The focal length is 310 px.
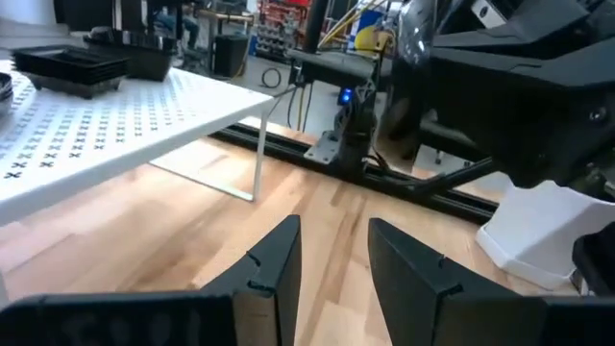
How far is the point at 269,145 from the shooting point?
0.602 metres

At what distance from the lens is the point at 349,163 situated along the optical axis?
56.7 centimetres

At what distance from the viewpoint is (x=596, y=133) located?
11.0cm

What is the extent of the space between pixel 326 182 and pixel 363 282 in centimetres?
23.0

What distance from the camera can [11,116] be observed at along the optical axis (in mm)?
211

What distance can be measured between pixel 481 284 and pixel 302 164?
0.531 metres

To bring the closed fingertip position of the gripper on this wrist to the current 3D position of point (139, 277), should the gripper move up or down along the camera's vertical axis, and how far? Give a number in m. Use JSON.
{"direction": "down", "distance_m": 0.080}

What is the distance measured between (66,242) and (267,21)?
5252 mm

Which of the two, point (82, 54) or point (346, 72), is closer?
point (82, 54)

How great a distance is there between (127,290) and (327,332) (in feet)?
0.622

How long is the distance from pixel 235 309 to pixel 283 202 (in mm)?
435

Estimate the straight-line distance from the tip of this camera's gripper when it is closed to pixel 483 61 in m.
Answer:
0.081

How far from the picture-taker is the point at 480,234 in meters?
0.471

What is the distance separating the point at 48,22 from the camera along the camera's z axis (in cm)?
446.6

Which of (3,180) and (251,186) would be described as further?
(251,186)

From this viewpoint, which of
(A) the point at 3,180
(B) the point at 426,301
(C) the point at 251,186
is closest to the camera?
(B) the point at 426,301

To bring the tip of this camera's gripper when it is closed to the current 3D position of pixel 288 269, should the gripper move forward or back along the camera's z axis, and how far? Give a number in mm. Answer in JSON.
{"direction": "back", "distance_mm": 36}

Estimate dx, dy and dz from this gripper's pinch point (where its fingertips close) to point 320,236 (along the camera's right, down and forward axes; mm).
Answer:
(3, 62, 306)

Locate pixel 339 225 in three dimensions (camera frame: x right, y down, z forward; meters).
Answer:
(0.042, 0.071, 0.447)

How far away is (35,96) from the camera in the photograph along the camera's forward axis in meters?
0.248

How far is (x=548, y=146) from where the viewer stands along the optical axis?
0.410 feet

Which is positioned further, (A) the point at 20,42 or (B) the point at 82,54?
(A) the point at 20,42

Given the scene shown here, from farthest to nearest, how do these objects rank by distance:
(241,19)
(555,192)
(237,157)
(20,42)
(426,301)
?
(241,19) → (20,42) → (237,157) → (555,192) → (426,301)

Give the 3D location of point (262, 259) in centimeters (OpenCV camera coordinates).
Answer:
(-1.1, 1.9, 7.3)

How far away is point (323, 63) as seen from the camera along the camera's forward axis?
91.0cm

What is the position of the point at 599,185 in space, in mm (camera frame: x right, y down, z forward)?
(351, 12, 375)

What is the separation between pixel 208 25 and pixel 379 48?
149.67 inches
